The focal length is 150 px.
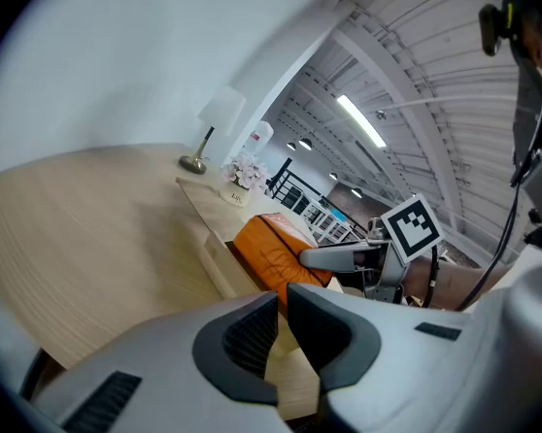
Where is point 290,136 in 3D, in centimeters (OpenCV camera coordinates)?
(63.5, -266.3, 444.8)

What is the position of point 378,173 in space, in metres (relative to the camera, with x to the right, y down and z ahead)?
(3.380, -1.377, 3.850)

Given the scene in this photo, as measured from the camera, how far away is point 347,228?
3.32m

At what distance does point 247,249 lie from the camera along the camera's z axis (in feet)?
0.71

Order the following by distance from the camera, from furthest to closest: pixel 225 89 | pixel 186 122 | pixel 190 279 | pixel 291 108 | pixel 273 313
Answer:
pixel 291 108
pixel 186 122
pixel 225 89
pixel 190 279
pixel 273 313

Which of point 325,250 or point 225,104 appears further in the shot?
point 225,104

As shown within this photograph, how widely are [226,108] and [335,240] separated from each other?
3.86m

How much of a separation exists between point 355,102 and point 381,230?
3409 millimetres

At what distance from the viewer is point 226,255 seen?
0.22 meters

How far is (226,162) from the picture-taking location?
4.178 ft

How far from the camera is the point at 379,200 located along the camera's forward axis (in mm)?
3980

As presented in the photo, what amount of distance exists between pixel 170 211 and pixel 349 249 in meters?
0.38

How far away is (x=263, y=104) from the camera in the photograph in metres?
1.08

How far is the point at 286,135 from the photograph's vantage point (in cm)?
444.8

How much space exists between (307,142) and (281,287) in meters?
4.83

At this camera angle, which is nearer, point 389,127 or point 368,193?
point 389,127

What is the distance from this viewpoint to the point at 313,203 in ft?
9.98

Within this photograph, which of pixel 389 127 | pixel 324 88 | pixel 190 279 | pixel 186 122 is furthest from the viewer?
pixel 324 88

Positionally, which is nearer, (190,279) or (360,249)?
(360,249)

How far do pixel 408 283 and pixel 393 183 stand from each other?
4730 millimetres

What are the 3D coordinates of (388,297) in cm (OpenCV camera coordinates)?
(14.6, 10.4, 13.9)

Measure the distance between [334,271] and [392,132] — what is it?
11.538 feet

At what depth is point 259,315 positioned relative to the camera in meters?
0.08
